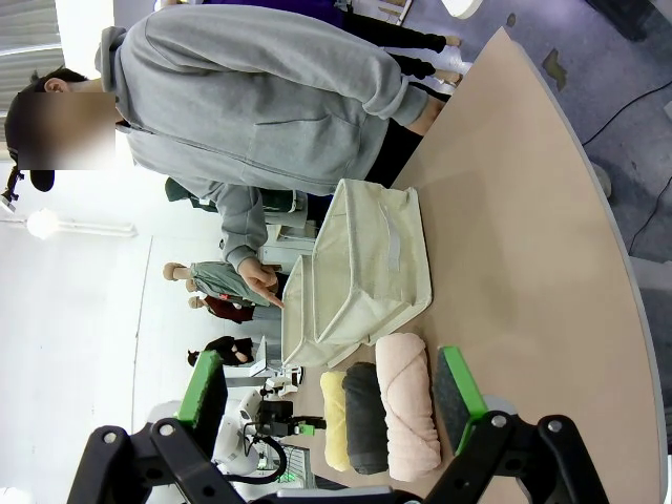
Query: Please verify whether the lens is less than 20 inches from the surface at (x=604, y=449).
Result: Yes.
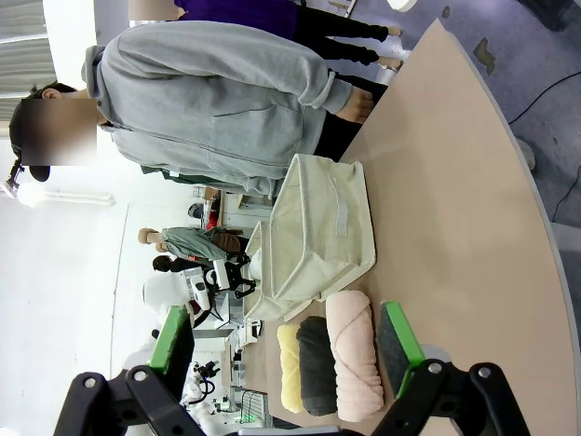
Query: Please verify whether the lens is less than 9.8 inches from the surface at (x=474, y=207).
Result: No.
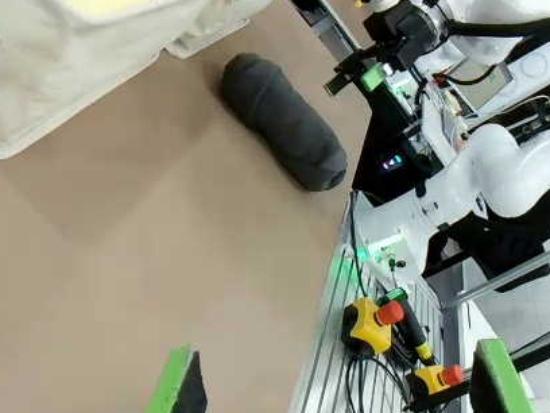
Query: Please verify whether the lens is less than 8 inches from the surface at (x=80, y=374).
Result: No.
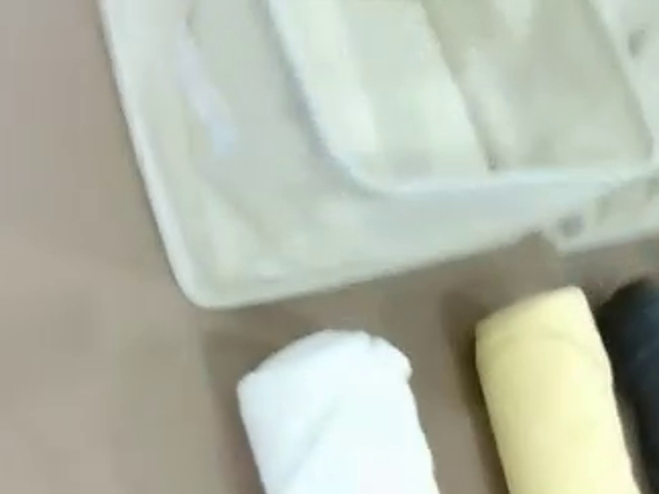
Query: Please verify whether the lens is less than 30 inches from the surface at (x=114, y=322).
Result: Yes.
